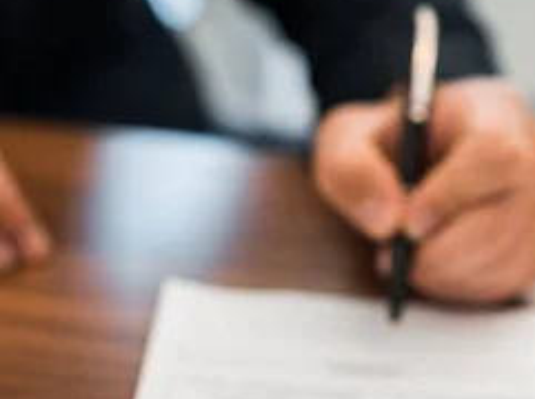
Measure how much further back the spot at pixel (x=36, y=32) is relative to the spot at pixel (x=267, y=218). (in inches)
7.9
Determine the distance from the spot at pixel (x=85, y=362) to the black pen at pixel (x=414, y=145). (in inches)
6.2
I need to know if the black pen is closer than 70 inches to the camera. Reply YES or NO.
YES.
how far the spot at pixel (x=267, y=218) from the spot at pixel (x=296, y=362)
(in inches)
5.0
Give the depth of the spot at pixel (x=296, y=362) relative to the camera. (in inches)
31.6
